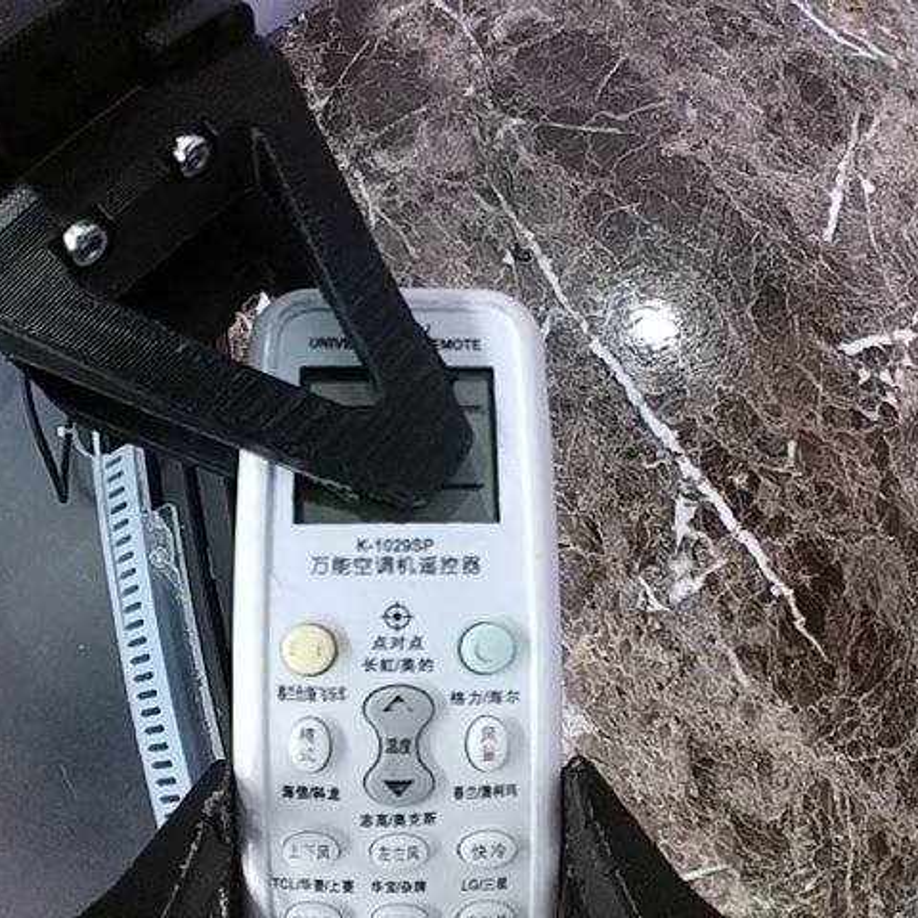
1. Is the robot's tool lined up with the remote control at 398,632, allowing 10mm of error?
no
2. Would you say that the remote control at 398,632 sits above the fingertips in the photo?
yes
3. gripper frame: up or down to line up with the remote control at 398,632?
up
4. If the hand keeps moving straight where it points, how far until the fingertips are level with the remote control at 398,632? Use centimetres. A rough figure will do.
1cm
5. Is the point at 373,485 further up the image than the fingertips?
yes
